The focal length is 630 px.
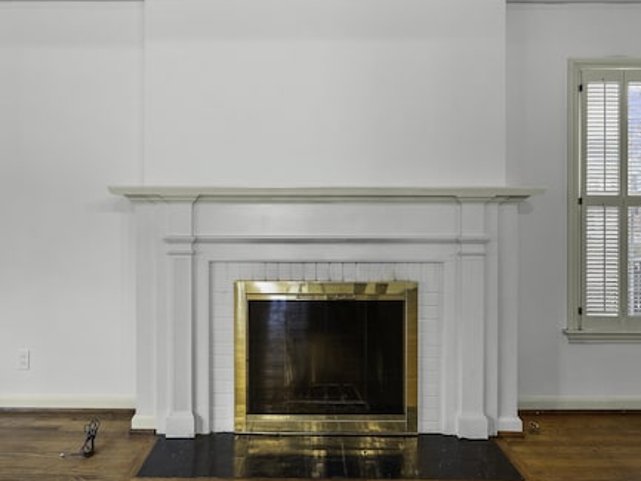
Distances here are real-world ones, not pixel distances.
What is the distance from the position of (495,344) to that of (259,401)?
134 cm

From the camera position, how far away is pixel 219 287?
3.53 m

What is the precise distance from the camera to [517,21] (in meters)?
3.84

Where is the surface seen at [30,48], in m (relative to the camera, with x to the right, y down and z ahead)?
(-1.74, -1.16, 3.70)

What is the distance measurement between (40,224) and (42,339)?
2.30ft

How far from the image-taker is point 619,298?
3.91 meters

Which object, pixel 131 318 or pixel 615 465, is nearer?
pixel 615 465

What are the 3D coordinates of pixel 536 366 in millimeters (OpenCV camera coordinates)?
(1318, 767, 3937)

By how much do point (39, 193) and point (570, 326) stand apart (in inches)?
131

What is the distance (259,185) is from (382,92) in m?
0.87

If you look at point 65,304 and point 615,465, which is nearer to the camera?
point 615,465

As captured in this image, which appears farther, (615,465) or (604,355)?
(604,355)

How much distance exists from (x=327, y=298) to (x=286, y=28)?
1.54 meters

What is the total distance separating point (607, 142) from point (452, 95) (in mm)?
1066

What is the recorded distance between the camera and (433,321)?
3.56m

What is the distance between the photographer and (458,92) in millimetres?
3559

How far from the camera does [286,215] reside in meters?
3.48

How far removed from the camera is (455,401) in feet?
11.6

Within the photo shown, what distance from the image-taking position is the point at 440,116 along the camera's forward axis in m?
3.57

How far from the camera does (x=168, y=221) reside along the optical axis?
3.44 m

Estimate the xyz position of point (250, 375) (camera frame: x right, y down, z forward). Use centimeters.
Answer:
(-39, 75, 355)
